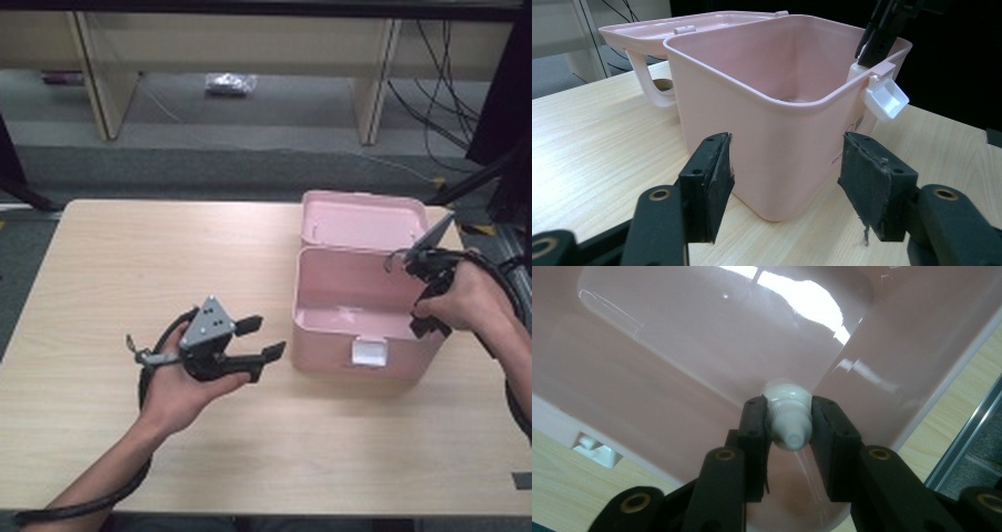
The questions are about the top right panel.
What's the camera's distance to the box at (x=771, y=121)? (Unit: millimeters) Maybe 145 mm.
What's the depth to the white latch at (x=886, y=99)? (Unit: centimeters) 18.9 cm, roughly.
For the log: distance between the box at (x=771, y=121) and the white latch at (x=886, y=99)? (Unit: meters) I get 0.104 m.
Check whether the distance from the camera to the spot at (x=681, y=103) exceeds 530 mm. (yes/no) no
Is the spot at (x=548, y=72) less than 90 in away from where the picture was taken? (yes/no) yes
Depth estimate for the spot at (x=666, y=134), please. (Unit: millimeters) 305 mm or so.
